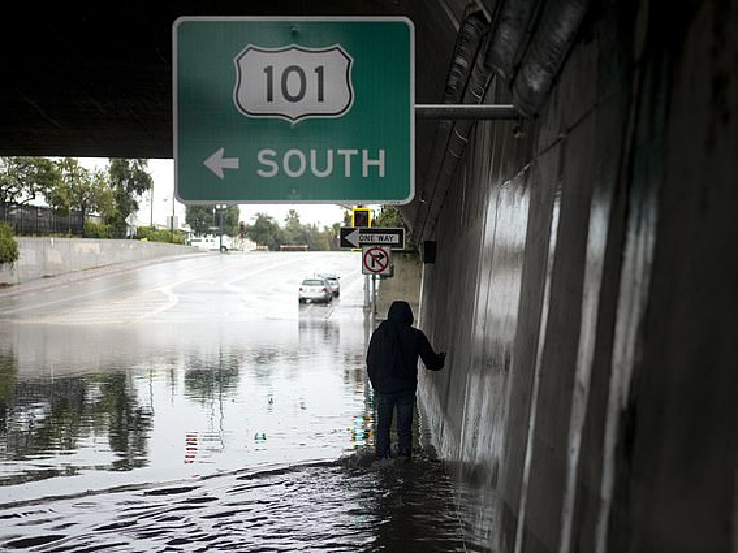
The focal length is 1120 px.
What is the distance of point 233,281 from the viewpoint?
2527 inches

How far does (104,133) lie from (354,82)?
16472mm

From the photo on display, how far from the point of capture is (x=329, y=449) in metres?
12.4

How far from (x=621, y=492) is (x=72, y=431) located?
36.4 ft

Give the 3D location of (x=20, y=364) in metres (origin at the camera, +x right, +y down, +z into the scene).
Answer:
(-6.78, 1.72, 21.65)

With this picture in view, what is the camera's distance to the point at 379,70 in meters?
7.07

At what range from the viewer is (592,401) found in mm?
3938

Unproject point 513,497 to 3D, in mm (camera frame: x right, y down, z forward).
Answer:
(719, 1101, 5566)

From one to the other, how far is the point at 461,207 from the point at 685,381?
1054cm

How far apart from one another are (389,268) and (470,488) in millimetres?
16657

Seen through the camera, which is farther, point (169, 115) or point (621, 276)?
point (169, 115)

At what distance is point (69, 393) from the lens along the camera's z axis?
17.2 m

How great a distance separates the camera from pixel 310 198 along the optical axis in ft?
23.1

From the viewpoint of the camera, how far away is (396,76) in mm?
7088

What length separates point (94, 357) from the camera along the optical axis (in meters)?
23.6

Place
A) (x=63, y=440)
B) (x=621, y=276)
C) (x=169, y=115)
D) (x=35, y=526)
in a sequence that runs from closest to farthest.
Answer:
(x=621, y=276) < (x=35, y=526) < (x=63, y=440) < (x=169, y=115)

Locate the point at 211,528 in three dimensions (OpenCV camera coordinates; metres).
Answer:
(-1.20, 1.93, 8.54)

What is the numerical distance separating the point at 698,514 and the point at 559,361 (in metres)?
2.10

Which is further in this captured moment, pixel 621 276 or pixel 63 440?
pixel 63 440

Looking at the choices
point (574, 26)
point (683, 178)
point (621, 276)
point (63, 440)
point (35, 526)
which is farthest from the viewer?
point (63, 440)

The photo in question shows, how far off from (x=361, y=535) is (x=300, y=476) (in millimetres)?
2460

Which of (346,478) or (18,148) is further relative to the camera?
(18,148)

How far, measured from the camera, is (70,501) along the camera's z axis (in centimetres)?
952
